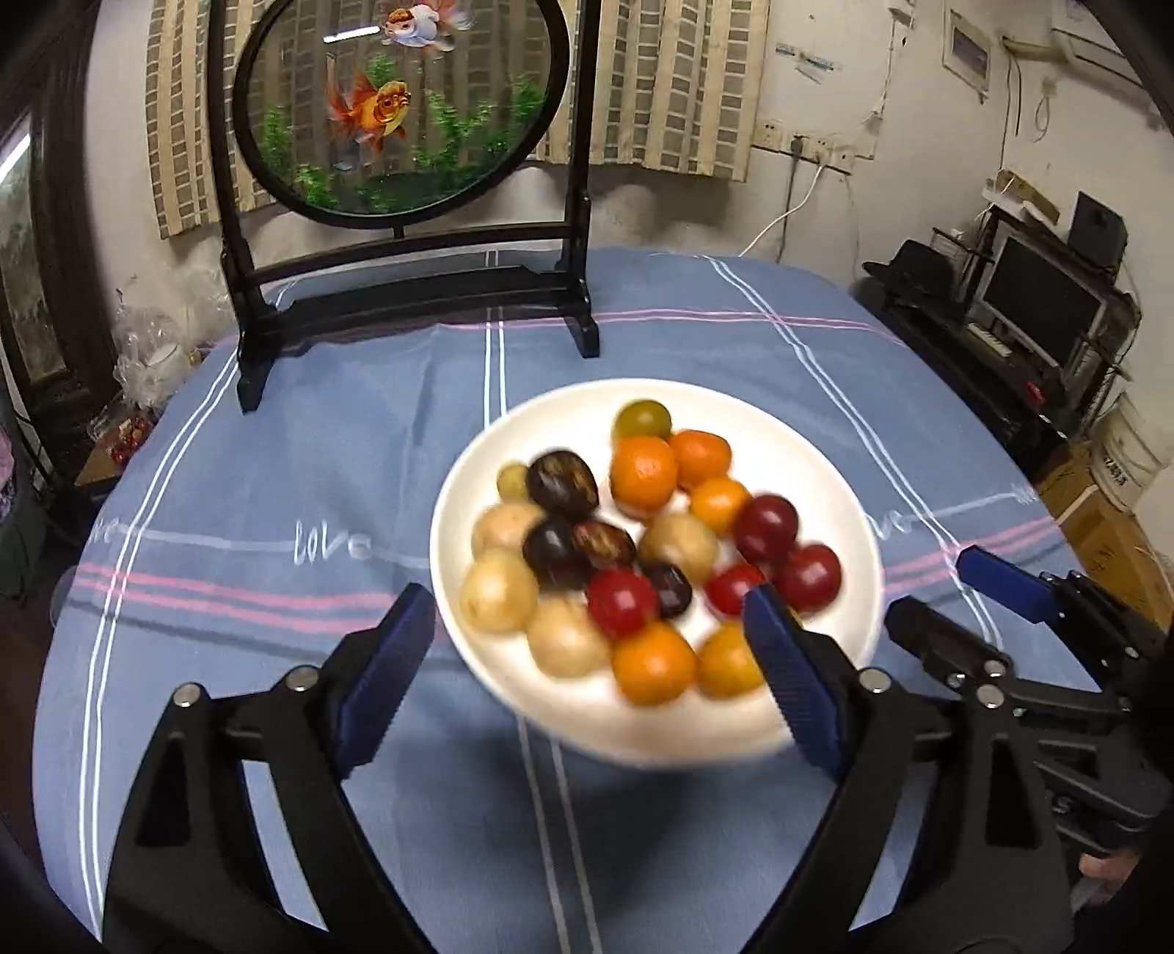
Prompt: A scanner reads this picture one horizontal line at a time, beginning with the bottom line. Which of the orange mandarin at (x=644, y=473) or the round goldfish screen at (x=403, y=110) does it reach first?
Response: The orange mandarin

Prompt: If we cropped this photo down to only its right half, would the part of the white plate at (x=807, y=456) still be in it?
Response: Yes

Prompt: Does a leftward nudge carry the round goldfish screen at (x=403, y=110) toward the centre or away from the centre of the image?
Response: Away from the centre

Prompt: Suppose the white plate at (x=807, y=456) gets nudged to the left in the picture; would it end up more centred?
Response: Yes

